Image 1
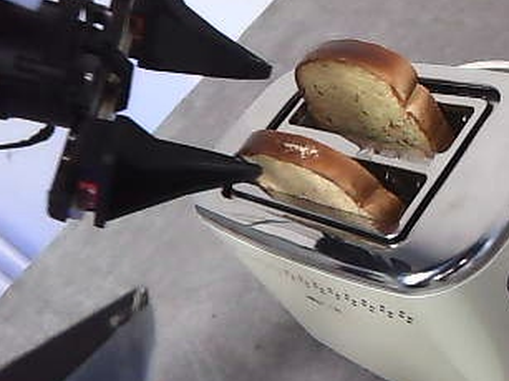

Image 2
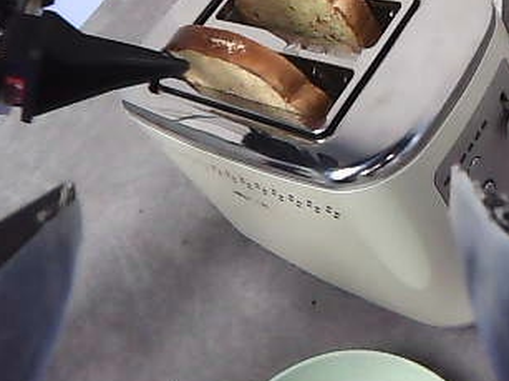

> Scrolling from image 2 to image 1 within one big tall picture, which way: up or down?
Up
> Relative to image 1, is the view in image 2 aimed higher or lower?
Lower
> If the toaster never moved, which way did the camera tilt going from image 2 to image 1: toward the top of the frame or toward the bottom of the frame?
Toward the top of the frame
